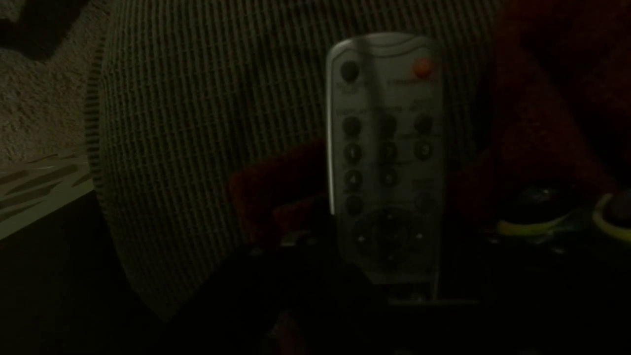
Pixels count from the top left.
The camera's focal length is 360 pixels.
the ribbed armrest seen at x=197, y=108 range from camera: 20.4 cm
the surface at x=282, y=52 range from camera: 19.8 cm
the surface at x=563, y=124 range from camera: 14.9 cm
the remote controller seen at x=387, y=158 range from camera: 14.5 cm
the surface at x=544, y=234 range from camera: 13.3 cm
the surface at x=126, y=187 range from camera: 21.8 cm
